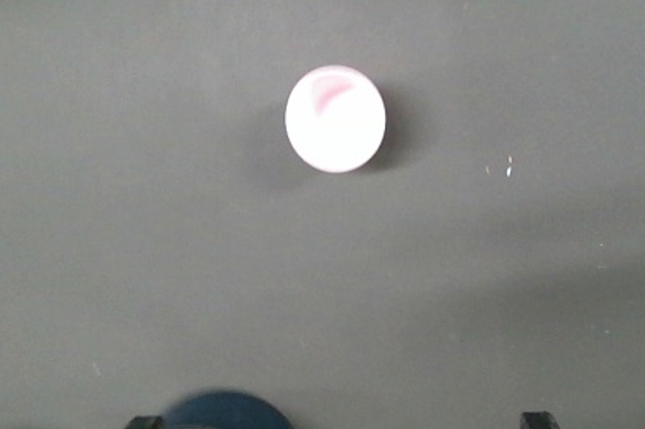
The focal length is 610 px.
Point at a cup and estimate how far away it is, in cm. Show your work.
Position in the image: (337, 121)
Endpoints: (335, 66), (335, 173)
Apparent size = 173 - 66 = 107 px
Physical size: about 8.1 cm
Depth = focal length * physical size / apparent size = 610 * 8.1 / 107 = 46.2 cm
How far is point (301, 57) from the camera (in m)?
0.532
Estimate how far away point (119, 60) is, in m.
0.537
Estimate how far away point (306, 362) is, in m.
0.597
